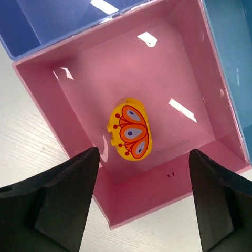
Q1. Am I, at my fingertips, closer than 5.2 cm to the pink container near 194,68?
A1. No

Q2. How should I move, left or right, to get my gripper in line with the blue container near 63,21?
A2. Going by the photo, left.

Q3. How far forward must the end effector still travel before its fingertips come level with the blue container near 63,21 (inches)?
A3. It's 5.2 in.

